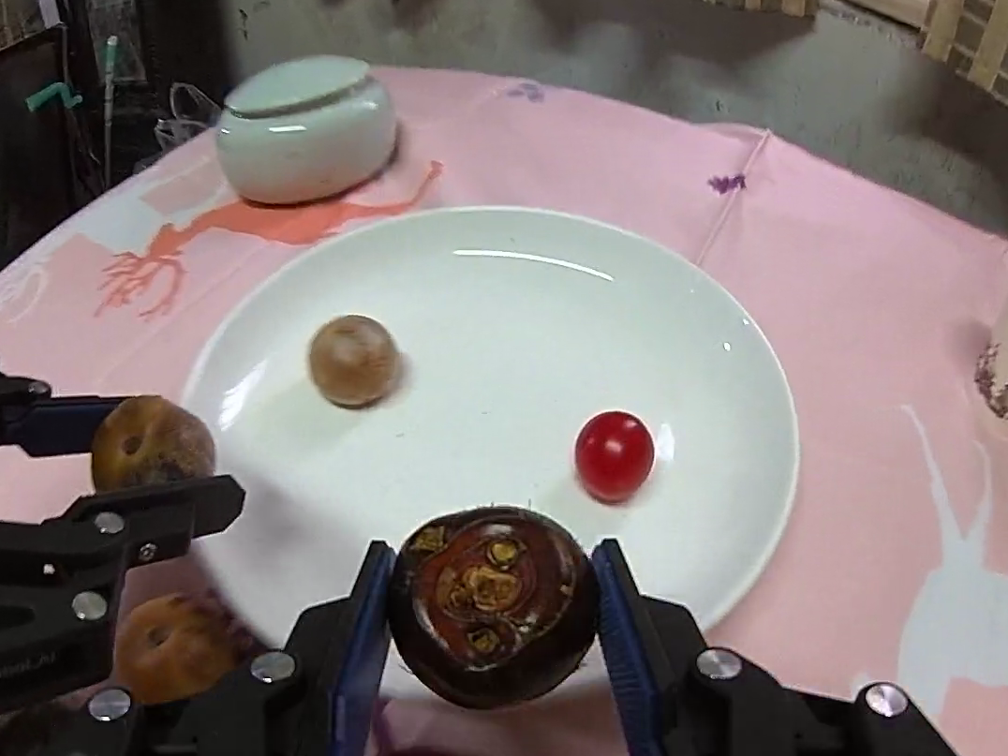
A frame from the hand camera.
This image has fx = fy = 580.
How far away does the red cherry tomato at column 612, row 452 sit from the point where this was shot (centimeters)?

20.6 cm

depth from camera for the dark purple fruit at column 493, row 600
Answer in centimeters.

10.3 cm

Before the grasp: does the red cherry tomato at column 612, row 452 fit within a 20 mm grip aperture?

no

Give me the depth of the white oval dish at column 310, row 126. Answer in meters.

0.337 m

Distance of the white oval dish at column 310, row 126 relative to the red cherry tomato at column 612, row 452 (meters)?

0.296 m

